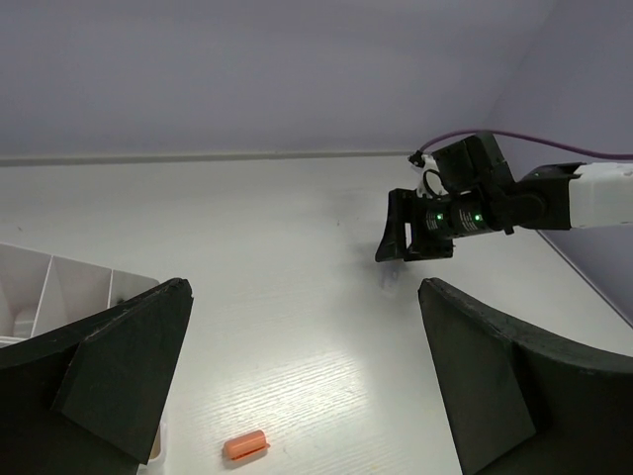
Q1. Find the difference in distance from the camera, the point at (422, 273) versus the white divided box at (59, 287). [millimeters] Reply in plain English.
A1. Approximately 263 millimeters.

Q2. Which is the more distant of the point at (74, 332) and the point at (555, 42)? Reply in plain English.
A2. The point at (555, 42).

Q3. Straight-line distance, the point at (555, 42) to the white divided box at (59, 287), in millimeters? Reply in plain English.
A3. About 989 millimeters.

